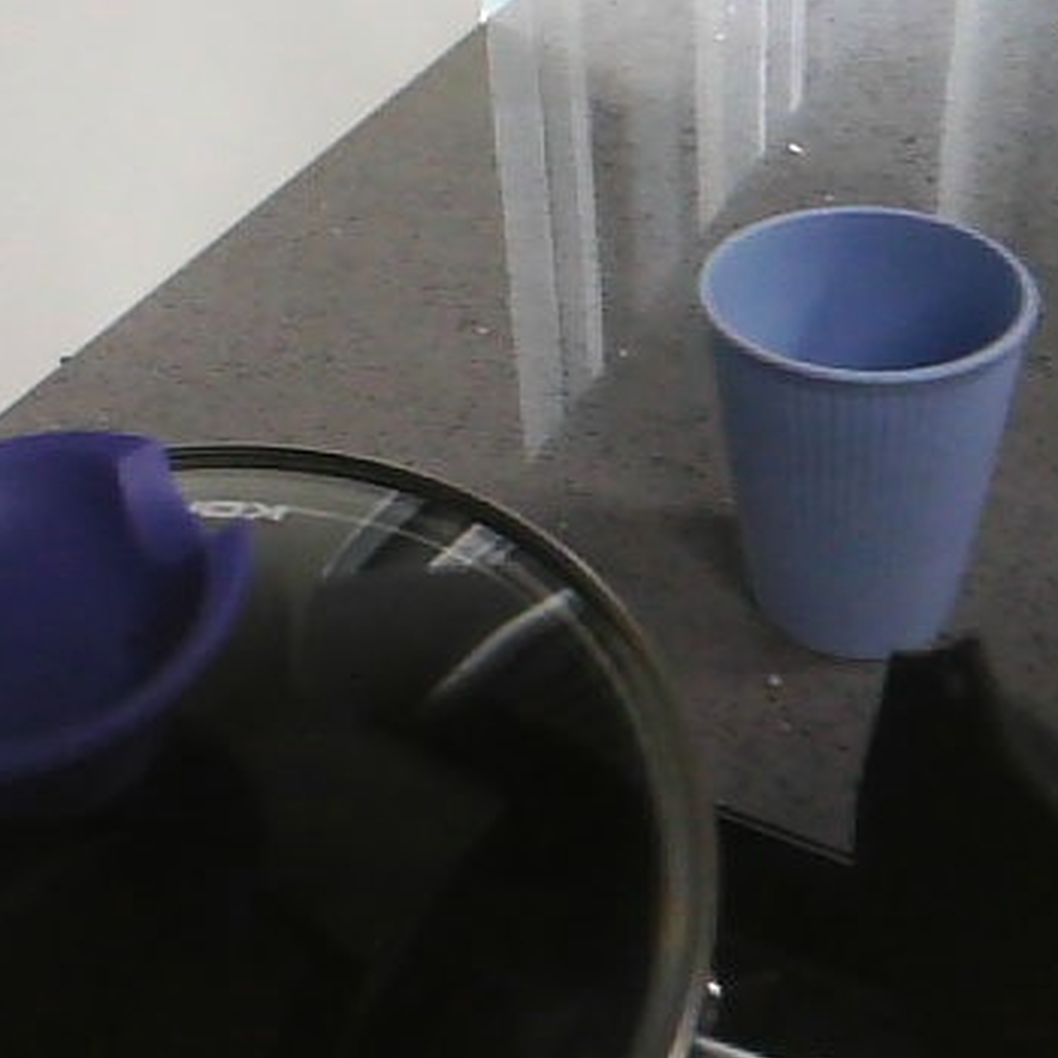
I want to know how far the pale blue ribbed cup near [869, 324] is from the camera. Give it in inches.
16.5in
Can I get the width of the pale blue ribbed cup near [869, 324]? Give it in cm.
7.2cm
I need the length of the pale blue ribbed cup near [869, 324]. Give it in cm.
11.9cm
